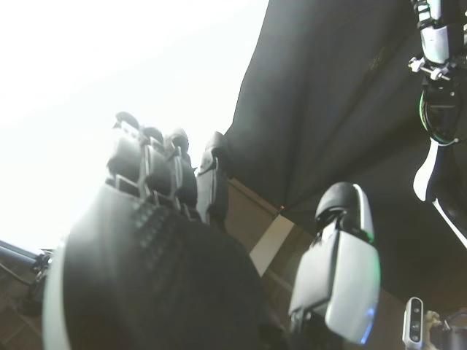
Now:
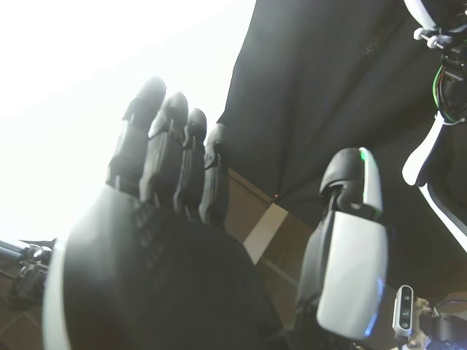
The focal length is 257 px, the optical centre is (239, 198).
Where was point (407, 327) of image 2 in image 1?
[417, 340]
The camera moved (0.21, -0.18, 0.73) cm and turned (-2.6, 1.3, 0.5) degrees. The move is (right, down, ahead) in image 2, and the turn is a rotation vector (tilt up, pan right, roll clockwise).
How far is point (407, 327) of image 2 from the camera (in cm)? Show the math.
Same point in image 1: (417, 340)
Lens distortion: too large to triangulate
Estimated depth: about 39.3 cm
